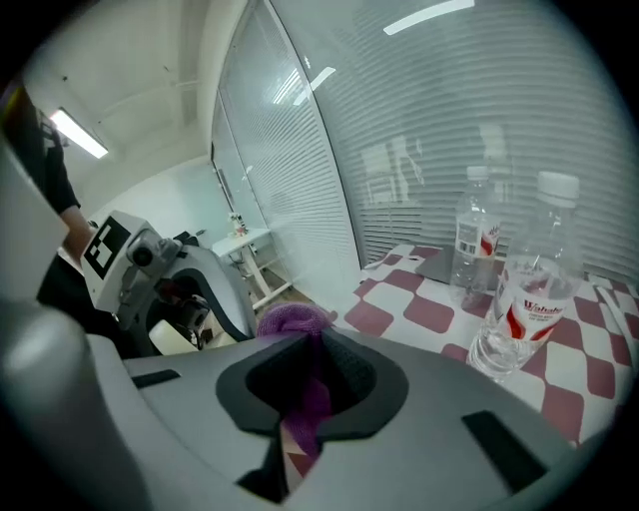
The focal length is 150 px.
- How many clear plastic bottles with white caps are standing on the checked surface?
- Two bottles.
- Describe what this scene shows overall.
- This is a wide-angle view from a gripper in a bright room, with something soft and purple at its jaws. On the right is a checked surface with clear plastic bottles on it, next to glass partitions with blinds. On the left, another grey and white gripper device is visible, with part of a person in dark clothing behind it.
- For my depth test, please say which of the purple cloth at column 297, row 324 and point column 257, row 129 is the farther object.
- point column 257, row 129
- How much is the distance from the purple cloth at column 297, row 324 to point column 257, row 129? Use cm. Round it.
- 118 cm
